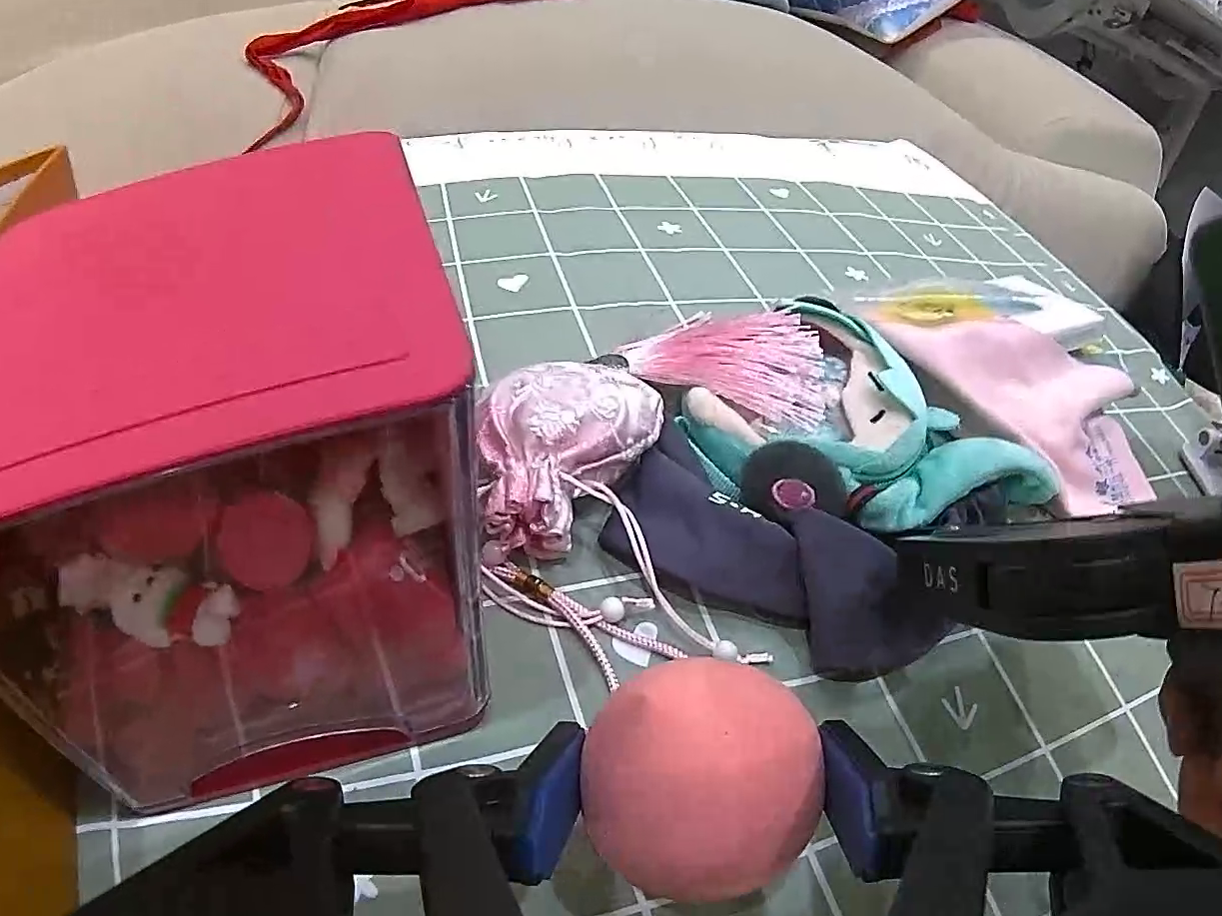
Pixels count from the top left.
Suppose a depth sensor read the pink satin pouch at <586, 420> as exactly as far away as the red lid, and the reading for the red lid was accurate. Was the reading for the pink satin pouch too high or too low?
too low
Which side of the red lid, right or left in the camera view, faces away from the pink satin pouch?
left
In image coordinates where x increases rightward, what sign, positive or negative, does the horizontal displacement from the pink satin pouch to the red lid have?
negative
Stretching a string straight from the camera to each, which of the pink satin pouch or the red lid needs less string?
the red lid
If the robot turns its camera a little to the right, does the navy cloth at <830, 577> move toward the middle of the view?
yes
